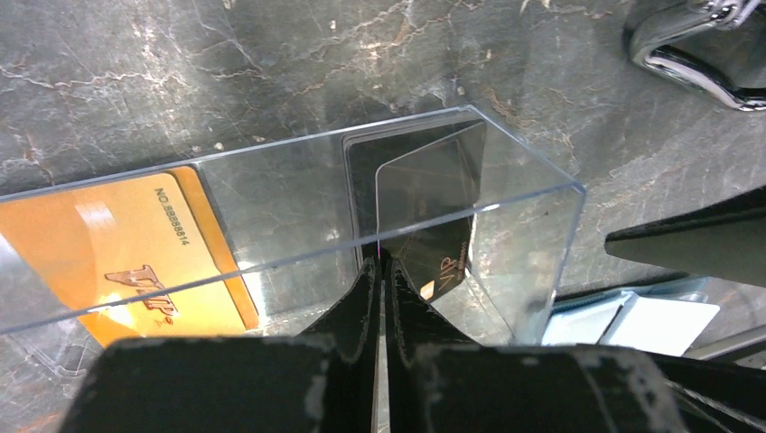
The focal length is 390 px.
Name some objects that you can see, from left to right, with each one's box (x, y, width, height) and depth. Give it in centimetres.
1. clear plastic box: [0, 106, 584, 325], 15.9 cm
2. orange card: [0, 167, 257, 178], 13.4 cm
3. shiny metal handle: [629, 0, 137, 112], 14.6 cm

